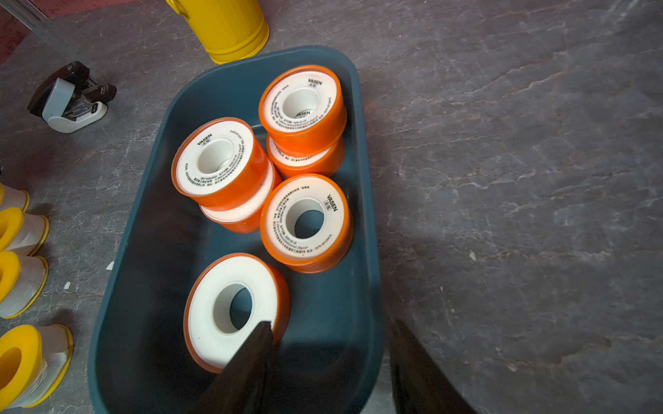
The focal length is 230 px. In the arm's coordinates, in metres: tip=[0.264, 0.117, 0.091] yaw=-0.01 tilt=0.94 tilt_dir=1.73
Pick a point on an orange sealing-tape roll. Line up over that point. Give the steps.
Orange sealing-tape roll: at (295, 107)
Spot straight below the gripper: (351, 331)
Error right in the picture ≈ -0.037 m
Error up in the picture ≈ 0.161 m
Picture right, in the arm's axes = (cos(yaw), sin(yaw)) = (cos(-0.01), sin(-0.01)) = (1.000, -0.010)
Picture up, in the arm's axes = (-sin(yaw), cos(yaw)) = (0.010, 1.000)
Move = error right × picture right + error up × picture up = -0.037 × (1.000, -0.010) + 0.161 × (0.010, 1.000) = (-0.035, 0.161) m
Target = tip + move = (0.264, 0.117) + (-0.035, 0.161) = (0.229, 0.278) m
Distance to move = √((-0.035)² + 0.161²) = 0.165 m
Lined up already (within 0.02 m)? 0.165 ≥ 0.02, so no
